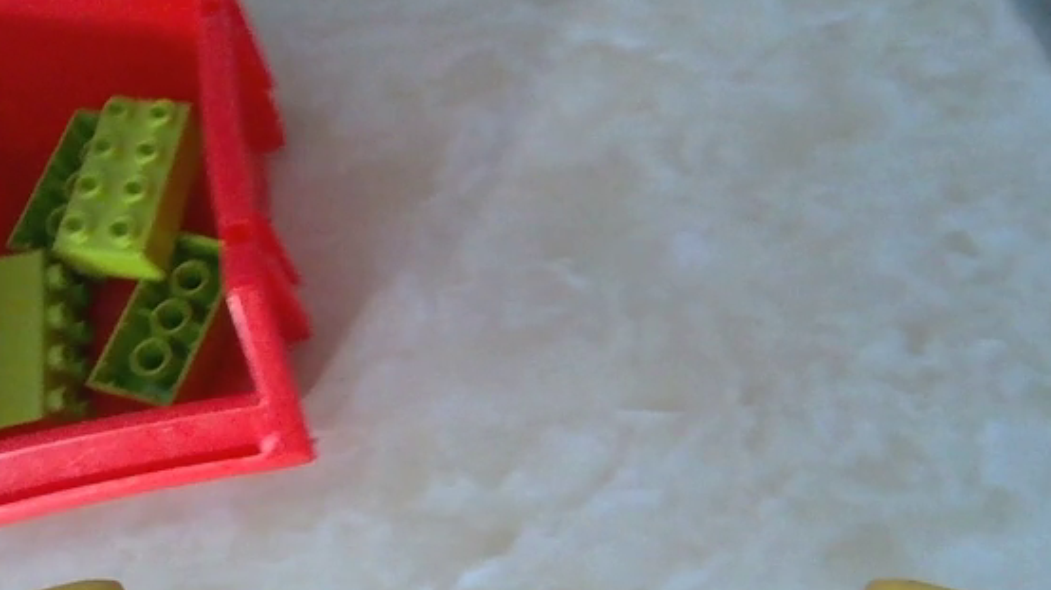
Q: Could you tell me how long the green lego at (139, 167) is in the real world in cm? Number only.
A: 6.6
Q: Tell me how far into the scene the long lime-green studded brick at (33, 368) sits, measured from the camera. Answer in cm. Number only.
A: 24.6
